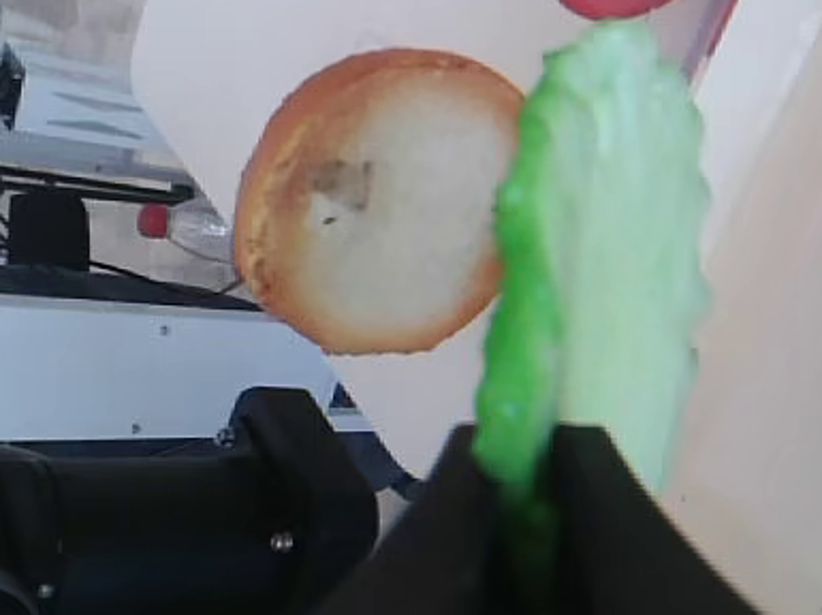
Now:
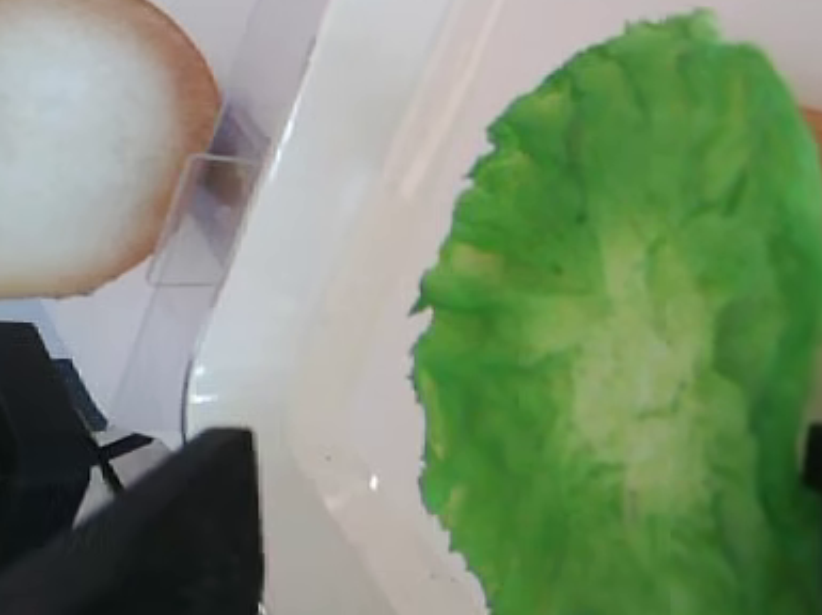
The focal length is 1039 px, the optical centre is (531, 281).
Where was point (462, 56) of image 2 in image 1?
out of view
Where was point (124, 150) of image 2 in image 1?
[474, 214]
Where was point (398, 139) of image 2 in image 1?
[751, 190]
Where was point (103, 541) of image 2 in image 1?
on the gripper
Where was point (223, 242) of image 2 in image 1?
hidden
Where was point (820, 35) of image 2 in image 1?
out of view
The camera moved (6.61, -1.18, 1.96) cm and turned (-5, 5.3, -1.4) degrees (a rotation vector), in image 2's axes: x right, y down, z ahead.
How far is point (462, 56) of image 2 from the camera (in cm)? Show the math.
Same point in image 1: out of view, so can't triangulate
Estimated depth ≈ 24.2 cm
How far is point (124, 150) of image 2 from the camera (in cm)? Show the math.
Same point in image 1: (474, 214)
Lens distortion: small
With the camera's turn undone = (474, 214) rotated by (5, -5.3, 1.4) degrees = (379, 118)
Disparity in x = 379 - 124 = 255 px
Pixels from centre = 379 - 531 = -152 px
Depth = (focal length · move right - pixels from centre · move ahead) / disparity = (1039 · 6.61 - (-152) · 1.96) / 255 = (6867.79 - (-297.92)) / 255 = 7165.71 / 255 = 28.1 cm
